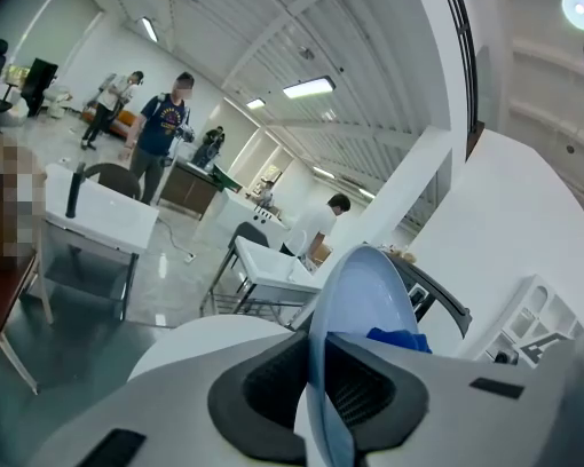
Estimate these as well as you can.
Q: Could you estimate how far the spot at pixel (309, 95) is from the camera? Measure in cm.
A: 265.1 centimetres
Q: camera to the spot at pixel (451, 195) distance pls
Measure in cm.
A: 167.9 centimetres
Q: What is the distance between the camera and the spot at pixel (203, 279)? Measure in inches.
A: 68.1 inches
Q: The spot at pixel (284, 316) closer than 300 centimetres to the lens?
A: yes
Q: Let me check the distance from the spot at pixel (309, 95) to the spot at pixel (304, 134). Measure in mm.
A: 1884 millimetres
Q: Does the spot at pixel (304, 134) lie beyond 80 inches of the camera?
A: yes
